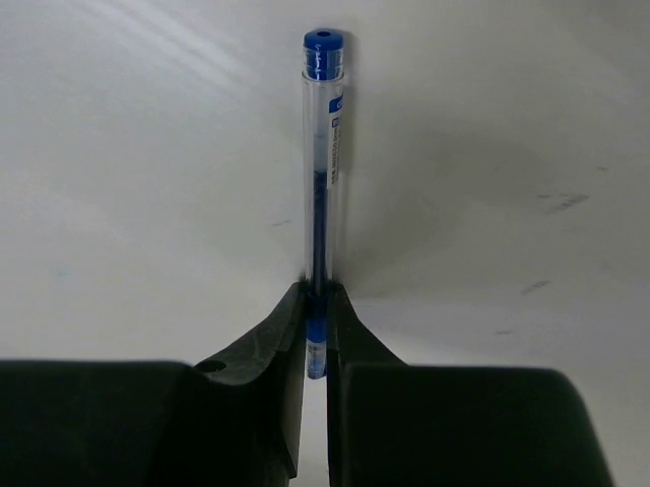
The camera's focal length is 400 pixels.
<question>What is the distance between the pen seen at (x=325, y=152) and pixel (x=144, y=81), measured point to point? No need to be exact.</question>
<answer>Somewhere around 5 centimeters.</answer>
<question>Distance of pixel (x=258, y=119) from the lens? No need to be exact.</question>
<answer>Somewhere near 10 centimeters.</answer>
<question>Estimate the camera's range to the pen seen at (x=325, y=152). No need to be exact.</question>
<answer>I'd say 10 centimeters.</answer>
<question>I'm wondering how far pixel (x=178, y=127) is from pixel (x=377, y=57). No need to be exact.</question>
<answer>They're about 6 centimeters apart.</answer>
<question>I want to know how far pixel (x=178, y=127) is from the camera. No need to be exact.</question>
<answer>Around 11 centimeters.</answer>
